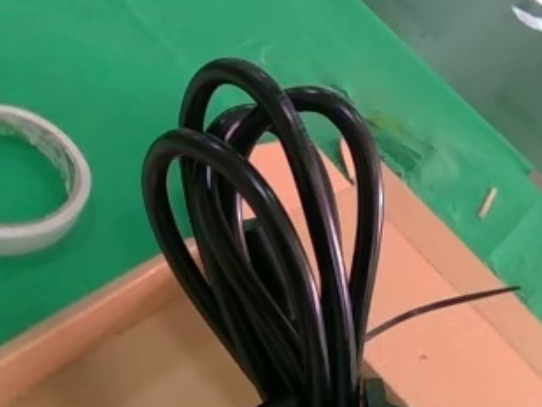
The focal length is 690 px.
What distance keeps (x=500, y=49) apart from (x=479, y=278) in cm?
247.8

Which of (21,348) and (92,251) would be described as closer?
(21,348)

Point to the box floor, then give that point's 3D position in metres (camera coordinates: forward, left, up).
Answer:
(477,357), at (0.452, -0.135, -0.100)

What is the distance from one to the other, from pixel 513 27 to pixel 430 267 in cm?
278.8

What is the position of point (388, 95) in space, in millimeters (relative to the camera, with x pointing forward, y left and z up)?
(627, -109, 100)

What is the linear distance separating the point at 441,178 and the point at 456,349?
178 mm

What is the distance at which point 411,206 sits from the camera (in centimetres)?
53.2

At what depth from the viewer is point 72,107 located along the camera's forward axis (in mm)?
439

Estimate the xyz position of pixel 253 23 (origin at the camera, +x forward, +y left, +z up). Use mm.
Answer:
(598, 15, 159)

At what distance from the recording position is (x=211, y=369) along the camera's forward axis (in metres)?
0.363

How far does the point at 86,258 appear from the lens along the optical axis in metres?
0.377

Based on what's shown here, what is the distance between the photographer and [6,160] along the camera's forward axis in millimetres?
390

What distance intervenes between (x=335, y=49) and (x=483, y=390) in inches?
13.27

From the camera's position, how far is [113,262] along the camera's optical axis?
0.383 m

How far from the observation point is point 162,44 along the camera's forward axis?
20.47 inches

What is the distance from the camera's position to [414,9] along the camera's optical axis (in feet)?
8.603

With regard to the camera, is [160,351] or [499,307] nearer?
[160,351]

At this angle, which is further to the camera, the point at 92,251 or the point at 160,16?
the point at 160,16
